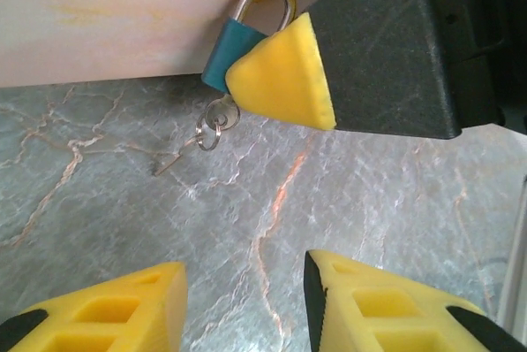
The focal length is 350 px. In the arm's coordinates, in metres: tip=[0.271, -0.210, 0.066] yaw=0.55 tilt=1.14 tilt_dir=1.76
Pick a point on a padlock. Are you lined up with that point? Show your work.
Padlock: at (237, 38)
Going straight down, the gripper lands at: (156, 296)
Gap right in the image ≈ -0.010 m, ignoring height (the point only appears right of the landing spot because of the viewpoint)
Gap up in the image ≈ 0.074 m
Image right, in the arm's axes = (cos(yaw), sin(yaw)) = (cos(0.55), sin(0.55)) = (0.853, 0.523)
Image up, in the arm's axes = (-sin(yaw), cos(yaw)) = (-0.523, 0.853)
Move = gap right × image right + gap up × image up = -0.010 × (0.853, 0.523) + 0.074 × (-0.523, 0.853) = (-0.047, 0.058) m
Goal = tip + move = (0.271, -0.210) + (-0.047, 0.058) = (0.224, -0.152) m
Length of the move = √((-0.047)² + 0.058²) = 0.075 m
Lined up (within 0.02 m)? 0.075 ≥ 0.02, so no
